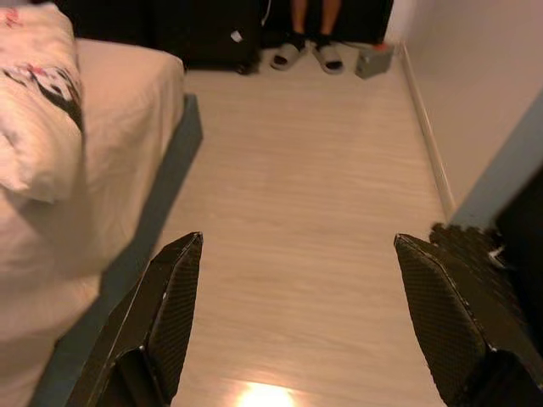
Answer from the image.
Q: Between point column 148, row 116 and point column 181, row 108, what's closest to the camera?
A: point column 148, row 116
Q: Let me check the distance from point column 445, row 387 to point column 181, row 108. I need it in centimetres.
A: 113.2 cm
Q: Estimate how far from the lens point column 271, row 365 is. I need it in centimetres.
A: 84.0 cm
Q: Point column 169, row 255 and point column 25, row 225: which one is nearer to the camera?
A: point column 169, row 255
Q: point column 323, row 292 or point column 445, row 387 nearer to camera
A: point column 445, row 387
